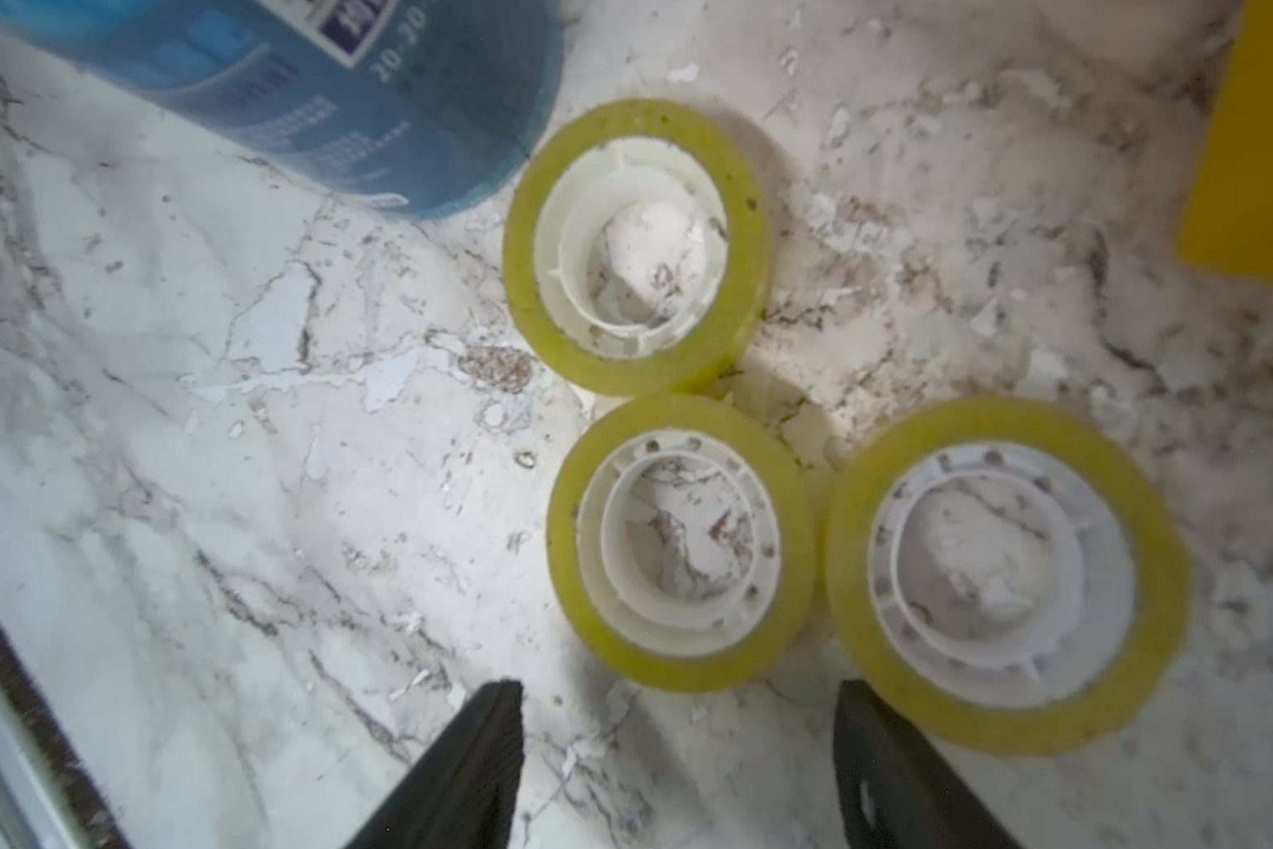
Not the length, the width: how wide is the glossy yellow-green tape roll near 635,157? Use a full sentence.
Answer: Width-wise, the glossy yellow-green tape roll near 635,157 comes in at 1.8 in.
Camera distance of the glossy yellow-green tape roll near 635,157? Use a full sentence.
Answer: Along the camera's viewing axis, the glossy yellow-green tape roll near 635,157 is 3.9 in out.
Camera distance of the blue jar? Use a full sentence.
Answer: The range from the camera to the blue jar is 3.0 in.
